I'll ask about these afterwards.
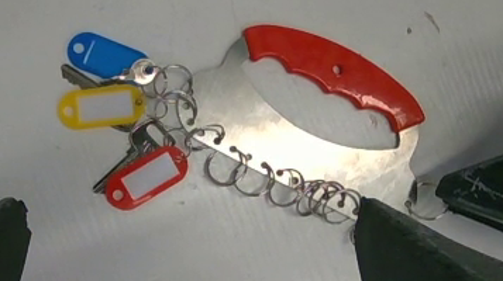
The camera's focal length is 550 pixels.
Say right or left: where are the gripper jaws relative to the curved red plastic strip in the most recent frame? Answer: left
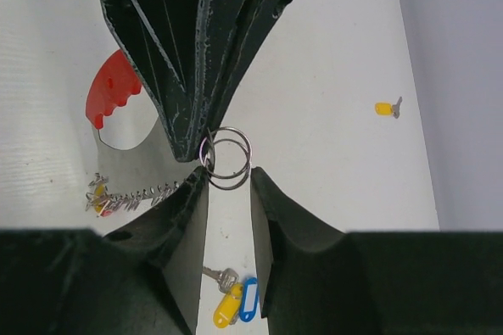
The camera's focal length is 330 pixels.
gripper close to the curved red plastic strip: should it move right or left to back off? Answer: right
